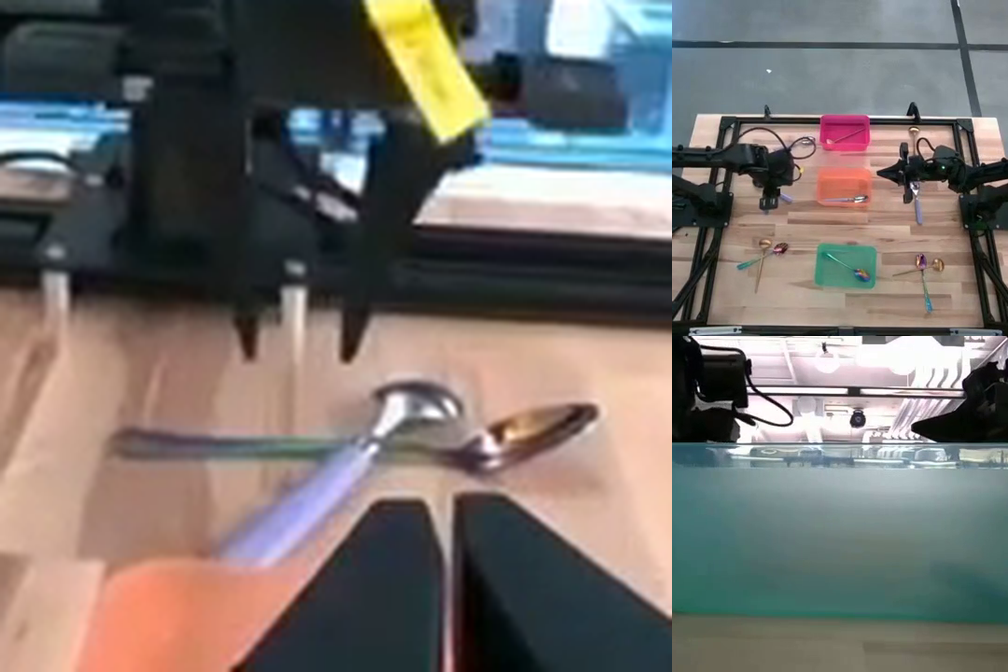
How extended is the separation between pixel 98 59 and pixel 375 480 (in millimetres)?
186

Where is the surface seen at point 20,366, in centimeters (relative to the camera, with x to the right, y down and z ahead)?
(-12.9, 1.2, 58.0)

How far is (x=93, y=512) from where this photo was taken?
1.574ft

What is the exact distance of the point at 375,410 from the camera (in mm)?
564

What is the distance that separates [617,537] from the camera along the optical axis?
488 mm

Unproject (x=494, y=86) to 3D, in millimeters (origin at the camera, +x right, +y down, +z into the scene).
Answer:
(45, -72, 410)

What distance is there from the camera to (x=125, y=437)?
52.9 centimetres

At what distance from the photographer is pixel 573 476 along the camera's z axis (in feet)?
1.724

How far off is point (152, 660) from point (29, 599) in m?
0.111

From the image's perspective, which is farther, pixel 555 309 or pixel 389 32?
pixel 555 309

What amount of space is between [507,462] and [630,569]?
2.73 inches

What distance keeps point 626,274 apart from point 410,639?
62.6cm

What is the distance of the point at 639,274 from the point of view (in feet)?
2.260

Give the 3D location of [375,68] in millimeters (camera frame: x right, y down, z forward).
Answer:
(11, -73, 390)

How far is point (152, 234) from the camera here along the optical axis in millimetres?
652

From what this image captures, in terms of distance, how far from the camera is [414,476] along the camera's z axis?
1.694 feet

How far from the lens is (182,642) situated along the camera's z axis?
33.6 cm

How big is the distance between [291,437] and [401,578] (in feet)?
1.486

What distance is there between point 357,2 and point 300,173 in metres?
0.296
